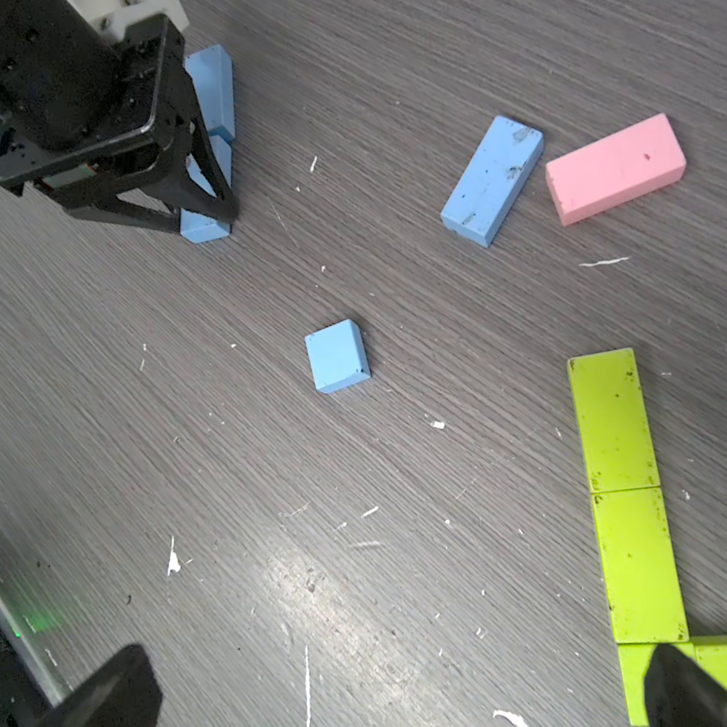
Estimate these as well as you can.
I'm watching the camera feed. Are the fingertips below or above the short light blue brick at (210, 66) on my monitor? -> below
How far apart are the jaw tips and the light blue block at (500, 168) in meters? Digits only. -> 0.236
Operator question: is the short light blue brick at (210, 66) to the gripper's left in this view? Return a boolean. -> true
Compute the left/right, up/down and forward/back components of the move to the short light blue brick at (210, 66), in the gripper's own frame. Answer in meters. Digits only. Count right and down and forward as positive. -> [-0.141, -0.113, 0.335]
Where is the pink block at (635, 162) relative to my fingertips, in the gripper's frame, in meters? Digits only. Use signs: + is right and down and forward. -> [0.108, -0.067, 0.203]
